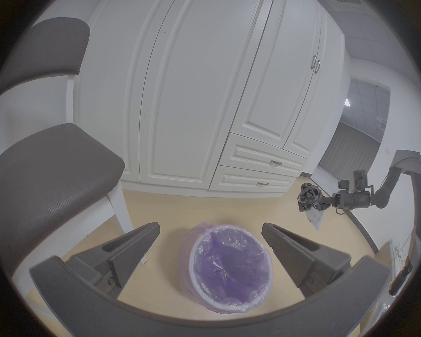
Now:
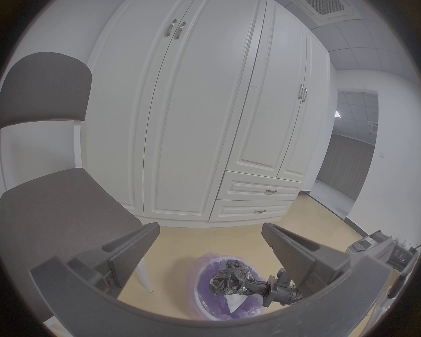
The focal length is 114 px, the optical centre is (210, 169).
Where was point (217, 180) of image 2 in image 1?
[220, 142]
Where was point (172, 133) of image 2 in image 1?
[173, 86]
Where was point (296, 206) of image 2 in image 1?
[297, 186]
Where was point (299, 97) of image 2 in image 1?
[312, 67]
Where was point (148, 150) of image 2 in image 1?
[146, 105]
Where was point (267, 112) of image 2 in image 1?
[278, 75]
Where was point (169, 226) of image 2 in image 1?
[166, 193]
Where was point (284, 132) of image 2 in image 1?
[295, 100]
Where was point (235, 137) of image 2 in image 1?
[242, 96]
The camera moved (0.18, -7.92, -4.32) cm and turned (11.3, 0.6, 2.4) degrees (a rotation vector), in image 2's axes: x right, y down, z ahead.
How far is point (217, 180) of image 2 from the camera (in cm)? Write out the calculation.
Same point in image 1: (220, 142)
Lens distortion: small
With the camera's turn undone = (220, 142) rotated by (-11.3, -0.6, -2.4) degrees = (218, 165)
Parallax in y = 165 - 180 = -15 px
Pixels from centre = 165 - 169 = -4 px
Depth = (focal length * move down - pixels from centre * move ahead) / parallax = (114 * (-7.92) - (-4) * (-4.32)) / (-15) = (-902.88 - 17.28) / (-15) = -920.16 / (-15) = 61.3 cm
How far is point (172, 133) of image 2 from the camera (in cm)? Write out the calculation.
Same point in image 1: (173, 86)
Lens distortion: too large to triangulate
Depth by eye: about 46.1 cm
